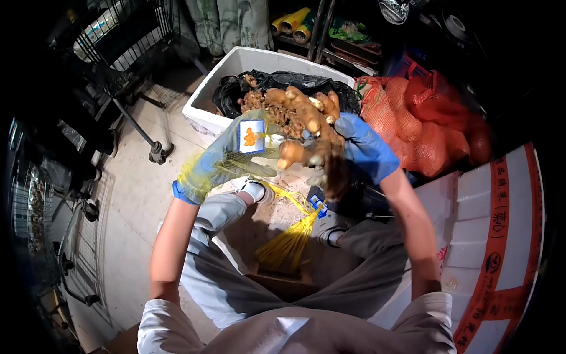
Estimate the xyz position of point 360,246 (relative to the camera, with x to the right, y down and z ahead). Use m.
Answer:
(0.261, 0.218, 0.535)

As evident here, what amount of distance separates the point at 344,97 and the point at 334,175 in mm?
495

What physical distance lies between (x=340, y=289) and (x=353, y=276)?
0.049 meters

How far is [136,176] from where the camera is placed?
0.774m

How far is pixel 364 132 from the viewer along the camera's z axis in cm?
22.8

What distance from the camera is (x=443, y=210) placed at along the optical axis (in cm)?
39.1

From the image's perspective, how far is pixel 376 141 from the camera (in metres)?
0.240

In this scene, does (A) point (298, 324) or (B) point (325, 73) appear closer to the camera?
(A) point (298, 324)

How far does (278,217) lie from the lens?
79.3 cm

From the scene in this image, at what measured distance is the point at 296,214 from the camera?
0.797 meters

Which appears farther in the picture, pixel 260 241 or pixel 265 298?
pixel 260 241

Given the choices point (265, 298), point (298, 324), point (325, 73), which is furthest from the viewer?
point (325, 73)

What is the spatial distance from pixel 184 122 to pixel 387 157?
3.359ft

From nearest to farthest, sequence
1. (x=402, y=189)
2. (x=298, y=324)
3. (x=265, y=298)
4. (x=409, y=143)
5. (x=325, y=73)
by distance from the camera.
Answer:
(x=298, y=324)
(x=402, y=189)
(x=265, y=298)
(x=409, y=143)
(x=325, y=73)

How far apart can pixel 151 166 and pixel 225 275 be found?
74.1cm

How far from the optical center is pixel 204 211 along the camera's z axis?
0.526 metres

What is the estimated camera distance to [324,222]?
0.792 metres

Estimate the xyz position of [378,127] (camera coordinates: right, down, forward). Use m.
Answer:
(0.315, -0.174, 0.514)

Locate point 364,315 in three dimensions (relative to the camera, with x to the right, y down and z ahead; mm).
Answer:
(226, 368, 357)

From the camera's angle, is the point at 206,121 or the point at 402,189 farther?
the point at 206,121

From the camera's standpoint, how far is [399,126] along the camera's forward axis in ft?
1.647

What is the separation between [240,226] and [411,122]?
79.1cm

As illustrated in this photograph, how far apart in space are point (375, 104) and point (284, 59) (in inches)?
17.83
